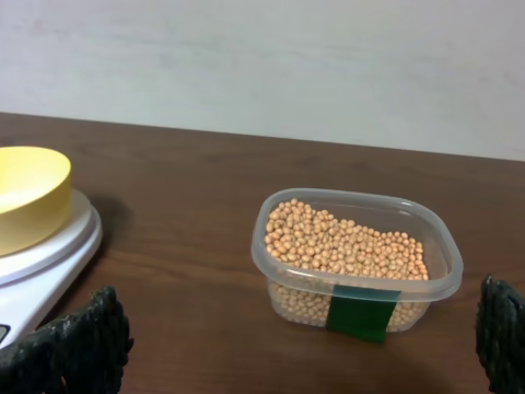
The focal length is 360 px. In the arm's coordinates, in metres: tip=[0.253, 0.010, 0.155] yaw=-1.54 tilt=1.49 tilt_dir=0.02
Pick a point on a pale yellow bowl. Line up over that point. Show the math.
Pale yellow bowl: pixel (1, 199)
Going straight down, the gripper lands: below the image
Error right in the image ≈ -0.263 m
Error up in the image ≈ 0.212 m
Image right, in the arm's axes = (cos(yaw), sin(yaw)) = (cos(-1.54), sin(-1.54)) = (0.031, -1.000)
Image up, in the arm's axes = (-sin(yaw), cos(yaw)) = (1.000, 0.031)
Move = error right × image right + error up × image up = -0.263 × (0.031, -1.000) + 0.212 × (1.000, 0.031) = (0.204, 0.270) m
New position = tip + move = (0.253, 0.010) + (0.204, 0.270) = (0.457, 0.280) m
Distance to move = √(0.204² + 0.270²) = 0.338 m
Lined up already (within 0.02 m)? 0.338 ≥ 0.02, so no
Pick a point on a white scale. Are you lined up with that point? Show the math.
White scale: pixel (12, 268)
Going straight down, the gripper lands: below the image
Error right in the image ≈ -0.206 m
Error up in the image ≈ 0.138 m
Image right, in the arm's axes = (cos(yaw), sin(yaw)) = (cos(-1.54), sin(-1.54)) = (0.031, -1.000)
Image up, in the arm's axes = (-sin(yaw), cos(yaw)) = (1.000, 0.031)
Move = error right × image right + error up × image up = -0.206 × (0.031, -1.000) + 0.138 × (1.000, 0.031) = (0.132, 0.210) m
New position = tip + move = (0.253, 0.010) + (0.132, 0.210) = (0.385, 0.220) m
Distance to move = √(0.132² + 0.210²) = 0.248 m
Lined up (within 0.02 m)? 0.248 ≥ 0.02, so no
